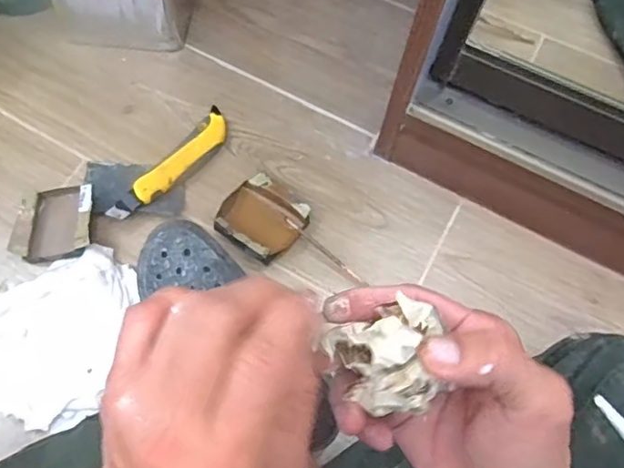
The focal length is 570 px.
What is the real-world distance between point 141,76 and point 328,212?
0.971ft

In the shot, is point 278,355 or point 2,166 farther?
point 2,166

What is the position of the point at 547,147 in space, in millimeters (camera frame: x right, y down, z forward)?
(229, -87, 584)

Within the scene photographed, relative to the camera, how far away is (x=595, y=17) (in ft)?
2.565

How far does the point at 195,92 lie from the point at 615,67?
1.719 feet

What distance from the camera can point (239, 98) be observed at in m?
0.697

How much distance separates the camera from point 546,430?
24.2 cm

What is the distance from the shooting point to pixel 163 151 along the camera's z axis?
673 mm

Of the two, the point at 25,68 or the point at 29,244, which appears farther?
the point at 25,68

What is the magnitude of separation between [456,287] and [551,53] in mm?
358

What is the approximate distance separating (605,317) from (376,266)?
0.792 feet

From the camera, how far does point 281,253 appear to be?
24.47 inches

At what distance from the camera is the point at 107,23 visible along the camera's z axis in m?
0.674

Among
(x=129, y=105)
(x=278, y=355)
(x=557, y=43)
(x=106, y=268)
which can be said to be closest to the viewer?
(x=278, y=355)

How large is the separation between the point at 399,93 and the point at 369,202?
137 millimetres

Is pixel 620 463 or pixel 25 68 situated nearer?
pixel 620 463

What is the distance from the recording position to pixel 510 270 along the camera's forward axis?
640 millimetres

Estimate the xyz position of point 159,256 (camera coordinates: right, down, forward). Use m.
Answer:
(-0.148, 0.021, 0.544)

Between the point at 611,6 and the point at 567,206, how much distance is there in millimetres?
329

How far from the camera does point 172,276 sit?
0.541 metres

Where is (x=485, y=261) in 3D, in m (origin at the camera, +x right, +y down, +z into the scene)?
(0.186, 0.029, 0.643)

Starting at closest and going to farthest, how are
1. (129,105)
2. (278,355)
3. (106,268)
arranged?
1. (278,355)
2. (106,268)
3. (129,105)

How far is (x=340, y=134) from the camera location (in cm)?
69.1
